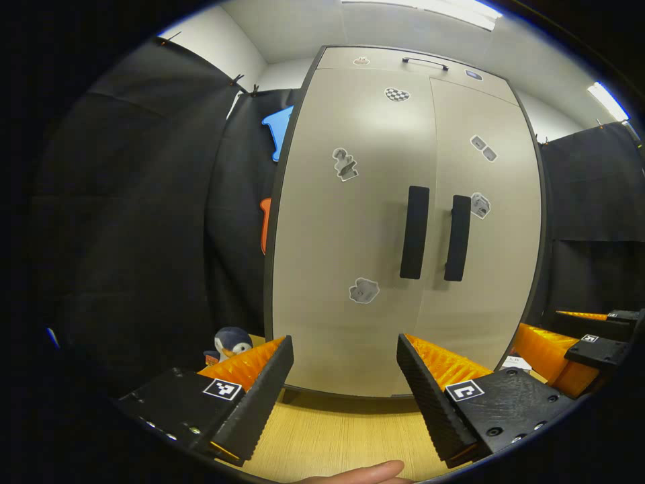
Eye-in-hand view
Q: How far into the scene is the beige shoe cabinet at (355, 222), counting from the camera in meters? Leave out the unit.
A: 0.340
Q: What's the range from the camera to the surface at (342, 320) in meters? Leave out the unit.
A: 0.347
Q: Please tell me the depth of the surface at (226, 194) as seen from the camera. Measure in meters. Leave out the unit.
A: 0.975
Q: Compare the depth of the plush penguin at (230, 344) and the surface at (424, 368); which is closer to the camera?
A: surface at (424, 368)
Q: Who's farther from the camera here, the surface at (190, 158) or the surface at (237, 128)?
A: surface at (237, 128)
Q: Please compute the straight-line distance between the plush penguin at (230, 344) and the beige shoe cabinet at (355, 222). Measure in meters. Leave out the unit.
A: 0.467
Q: Depth of the surface at (295, 124) from the viewer in meters? Leave out the unit.
A: 0.361
